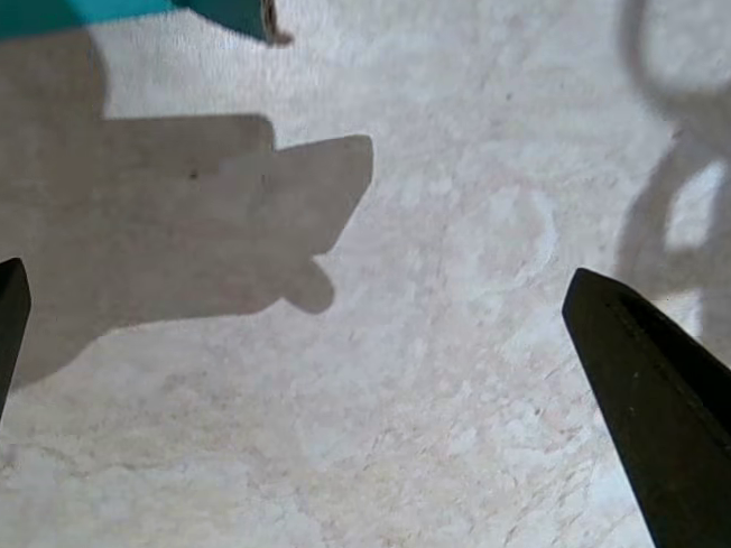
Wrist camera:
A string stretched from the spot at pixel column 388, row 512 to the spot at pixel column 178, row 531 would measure 2.9 inches.
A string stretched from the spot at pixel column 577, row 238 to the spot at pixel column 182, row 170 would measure 4.7 inches.
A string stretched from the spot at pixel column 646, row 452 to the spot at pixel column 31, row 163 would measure 5.9 inches.
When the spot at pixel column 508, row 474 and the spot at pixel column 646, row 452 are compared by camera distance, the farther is the spot at pixel column 508, row 474.
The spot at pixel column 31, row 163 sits 6.9 inches from the camera.
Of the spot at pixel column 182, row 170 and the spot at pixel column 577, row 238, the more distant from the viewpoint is the spot at pixel column 577, row 238.
